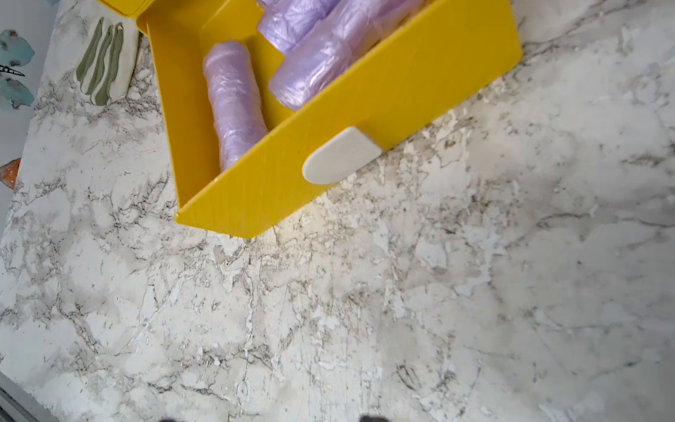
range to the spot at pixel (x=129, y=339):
0.32 m
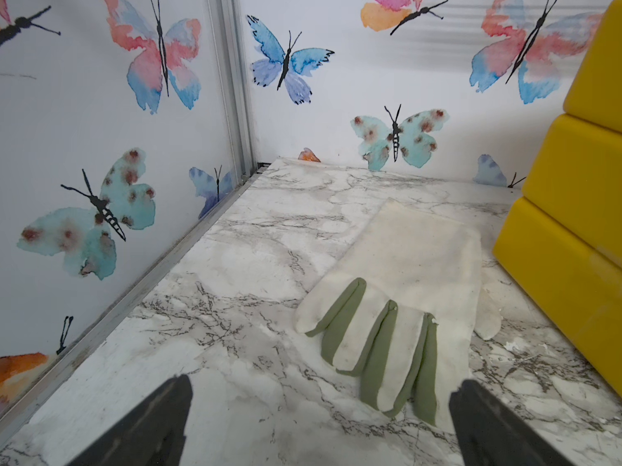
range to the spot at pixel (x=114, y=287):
0.33 m
